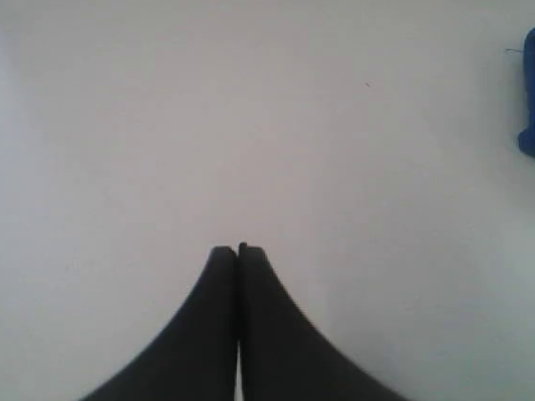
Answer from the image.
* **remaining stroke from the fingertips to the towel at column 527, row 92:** 25 cm.
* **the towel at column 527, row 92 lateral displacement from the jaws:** Right: 22 cm.
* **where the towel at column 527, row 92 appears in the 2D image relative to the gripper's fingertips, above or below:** Above.
